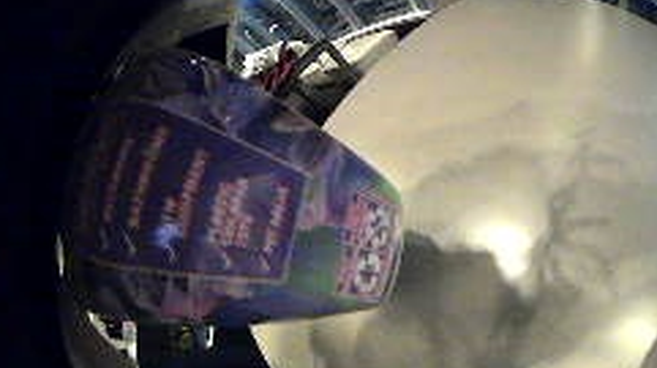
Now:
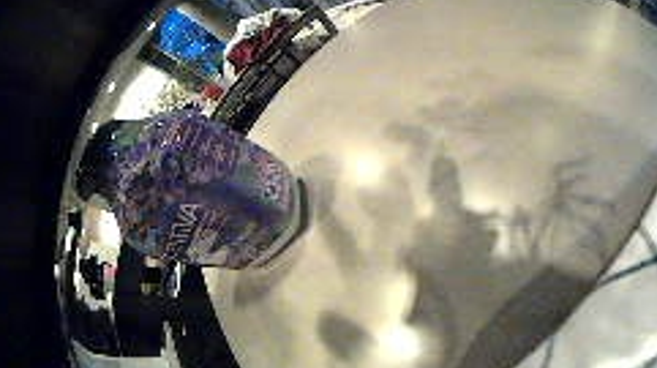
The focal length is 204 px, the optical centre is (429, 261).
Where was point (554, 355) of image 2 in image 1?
out of view
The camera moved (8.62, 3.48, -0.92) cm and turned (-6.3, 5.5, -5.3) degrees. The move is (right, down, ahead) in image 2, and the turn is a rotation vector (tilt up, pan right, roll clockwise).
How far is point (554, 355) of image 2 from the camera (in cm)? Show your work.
Same point in image 1: out of view, so can't triangulate
Depth ≈ 7.1 cm
